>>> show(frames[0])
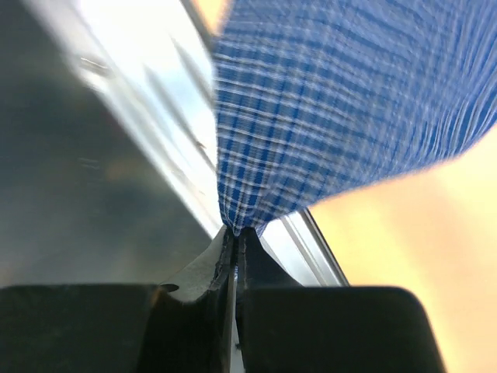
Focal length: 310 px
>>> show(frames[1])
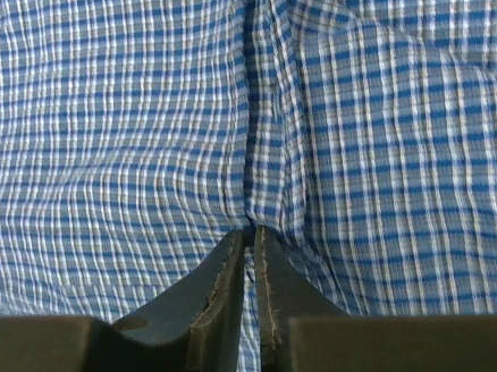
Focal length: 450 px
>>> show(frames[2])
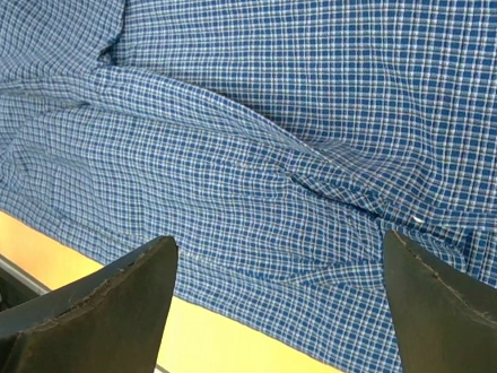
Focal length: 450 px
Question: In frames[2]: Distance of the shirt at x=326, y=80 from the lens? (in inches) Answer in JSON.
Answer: {"result_in": 11.0}

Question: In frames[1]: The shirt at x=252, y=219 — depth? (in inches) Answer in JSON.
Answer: {"result_in": 6.5}

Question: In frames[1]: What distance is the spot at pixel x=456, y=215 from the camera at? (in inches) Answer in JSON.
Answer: {"result_in": 5.6}

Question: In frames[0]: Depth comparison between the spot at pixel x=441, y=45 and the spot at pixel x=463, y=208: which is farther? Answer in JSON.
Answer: {"result": "spot at pixel x=463, y=208"}

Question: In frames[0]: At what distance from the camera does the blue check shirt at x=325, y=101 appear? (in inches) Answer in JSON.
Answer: {"result_in": 7.2}

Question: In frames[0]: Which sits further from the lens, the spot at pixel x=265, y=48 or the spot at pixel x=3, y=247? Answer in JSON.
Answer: {"result": "spot at pixel x=3, y=247"}

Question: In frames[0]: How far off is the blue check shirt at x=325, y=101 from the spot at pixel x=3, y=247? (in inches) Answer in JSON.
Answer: {"result_in": 16.2}

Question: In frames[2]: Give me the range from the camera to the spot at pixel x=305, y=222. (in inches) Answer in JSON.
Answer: {"result_in": 11.9}

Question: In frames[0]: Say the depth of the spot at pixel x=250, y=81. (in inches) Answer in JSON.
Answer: {"result_in": 7.2}

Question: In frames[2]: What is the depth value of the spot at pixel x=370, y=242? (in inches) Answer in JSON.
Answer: {"result_in": 10.8}

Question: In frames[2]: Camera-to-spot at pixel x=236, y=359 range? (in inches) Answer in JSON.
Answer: {"result_in": 14.5}

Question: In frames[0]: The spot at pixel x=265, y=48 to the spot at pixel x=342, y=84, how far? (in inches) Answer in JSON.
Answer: {"result_in": 1.9}

